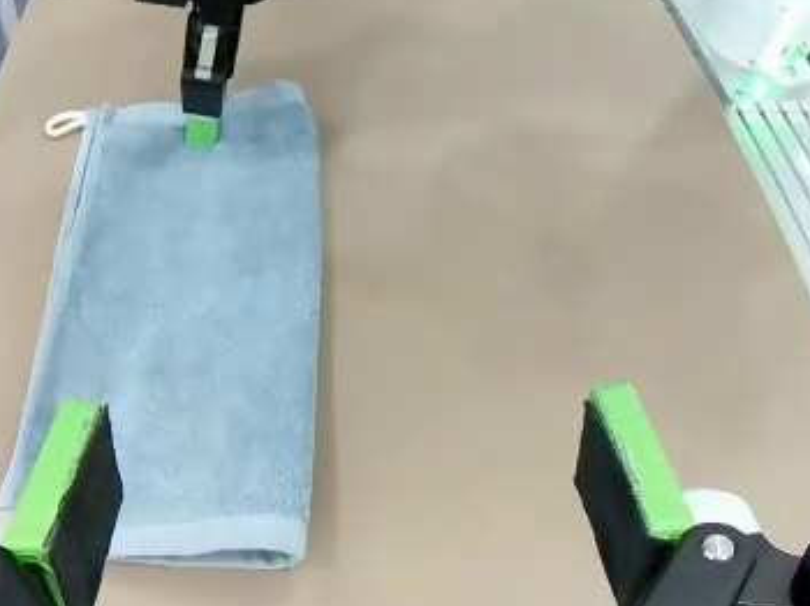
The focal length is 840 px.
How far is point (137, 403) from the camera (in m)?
0.457
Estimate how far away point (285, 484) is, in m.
0.422
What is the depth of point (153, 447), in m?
0.439
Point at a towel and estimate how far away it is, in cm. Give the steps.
Pixel: (181, 304)
Edges: (43, 314), (318, 329)
Apparent size = √((318 - 43)² + (329 - 314)²) = 275 px
Actual size ≈ 17.1 cm
Distance from the camera = focal length × actual size / apparent size = 840 × 17.1 / 275 = 52.2 cm
